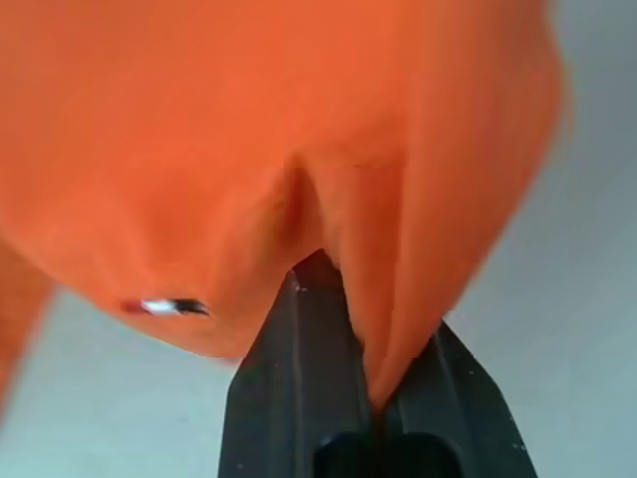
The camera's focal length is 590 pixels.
<question>What's the z-distance of the spot at pixel [382, 299] from the camera? Round it.</question>
<answer>approx. 3 inches</answer>
<question>Determine whether the spot at pixel [342, 437] is located at a distance greater than 3.5 inches from the camera.</question>
<answer>no</answer>
